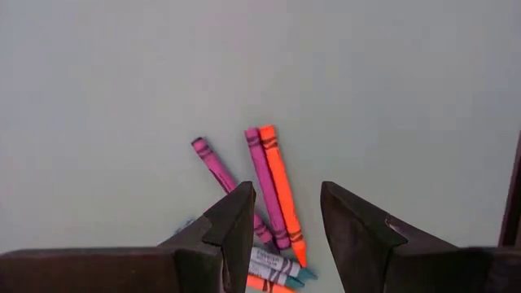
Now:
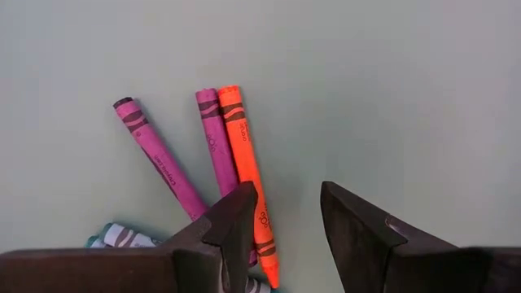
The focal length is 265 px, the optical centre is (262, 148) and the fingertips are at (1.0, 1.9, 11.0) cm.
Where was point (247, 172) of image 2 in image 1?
[280, 182]
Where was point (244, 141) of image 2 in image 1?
[278, 161]
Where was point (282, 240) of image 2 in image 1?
[308, 230]
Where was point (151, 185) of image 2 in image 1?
[215, 195]
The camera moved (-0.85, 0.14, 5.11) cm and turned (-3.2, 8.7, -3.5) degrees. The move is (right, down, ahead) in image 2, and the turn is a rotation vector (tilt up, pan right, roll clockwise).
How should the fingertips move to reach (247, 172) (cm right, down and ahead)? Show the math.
In image 1: (280, 182)
Lens distortion: small
Corrected for the turn = (280, 182) rotated by (3.2, -8.7, 3.5) degrees = (238, 167)
Shift in x = 238 - 247 = -9 px, too small to triangulate
Depth ≈ 11.1 cm
Right of the camera = (x - centre x) * depth / focal length = (247 - 262) * 11.1 / 265 = -0.6 cm
Down from the camera = (y - centre y) * depth / focal length = (172 - 148) * 11.1 / 265 = 1.0 cm
From the fingertips = (right, down, depth) - fingertips = (-0.6, 1.0, 11.1) - (1.0, 1.9, 11.0) = (-1.6, -0.9, 0.1) cm
Would closing now pinch that exact spot? yes
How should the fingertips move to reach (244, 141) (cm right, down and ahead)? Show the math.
In image 1: (278, 161)
Lens distortion: small
Corrected for the turn = (278, 161) rotated by (3.2, -8.7, 3.5) degrees = (237, 146)
Shift in x = 237 - 244 = -7 px, too small to triangulate
Depth ≈ 10.9 cm
Right of the camera = (x - centre x) * depth / focal length = (244 - 262) * 10.9 / 265 = -0.7 cm
Down from the camera = (y - centre y) * depth / focal length = (141 - 148) * 10.9 / 265 = -0.3 cm
From the fingertips = (right, down, depth) - fingertips = (-0.7, -0.3, 10.9) - (1.0, 1.9, 11.0) = (-1.7, -2.2, -0.1) cm
Would closing now pinch that exact spot? no
